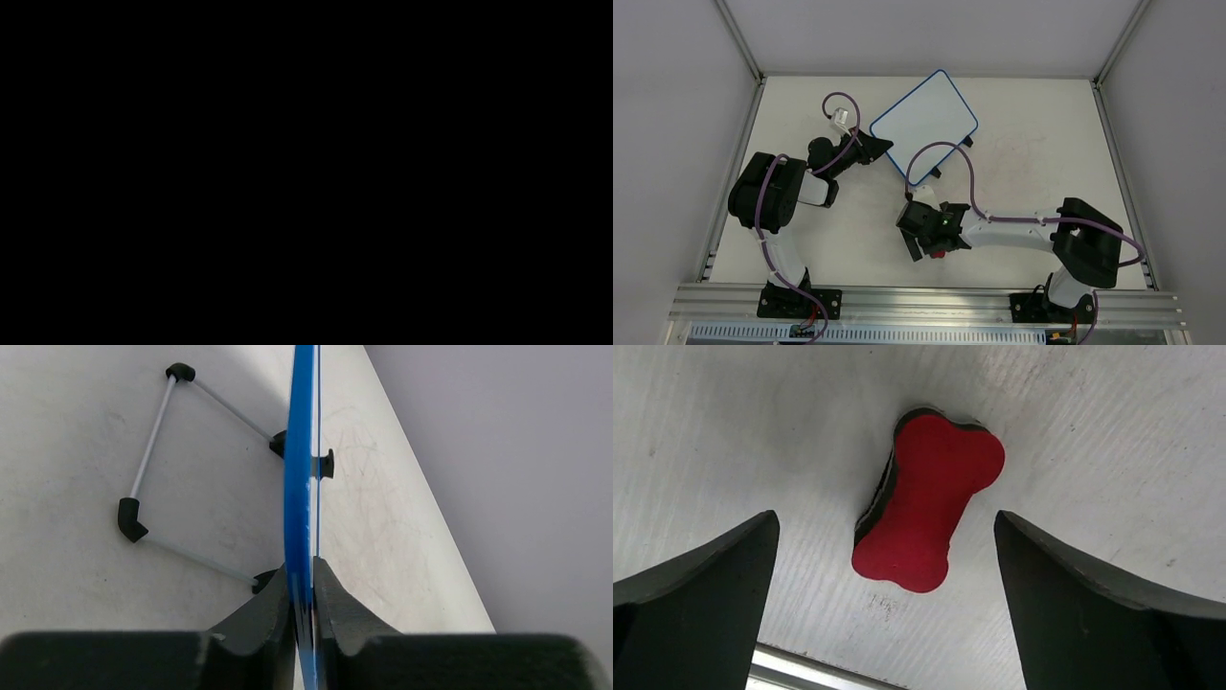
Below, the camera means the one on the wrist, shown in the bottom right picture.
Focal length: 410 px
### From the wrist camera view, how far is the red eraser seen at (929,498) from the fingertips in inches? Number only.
0.8

